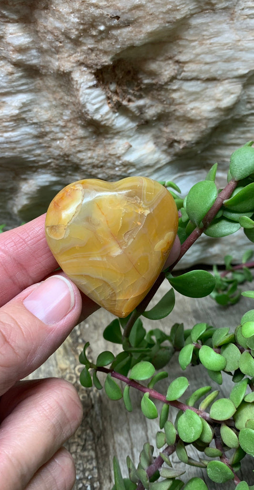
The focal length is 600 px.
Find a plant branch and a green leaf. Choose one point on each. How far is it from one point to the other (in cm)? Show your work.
Plant branch: pixel (183, 250), depth ≈ 22.6 cm
Green leaf: pixel (193, 283), depth ≈ 21.5 cm
Gap across the image ≈ 1.2 cm
Depth gap = 22.6 - 21.5 = 1.1 cm
Straight-line distance = sqrt(gap across the image^2 + depth gap^2) = sqrt(1.2^2 + 1.1^2) = 1.6 cm
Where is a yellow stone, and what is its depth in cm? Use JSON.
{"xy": [112, 238], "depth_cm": 20.9}
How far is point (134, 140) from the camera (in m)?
0.290
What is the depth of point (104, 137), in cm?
28.4
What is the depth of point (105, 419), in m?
0.269
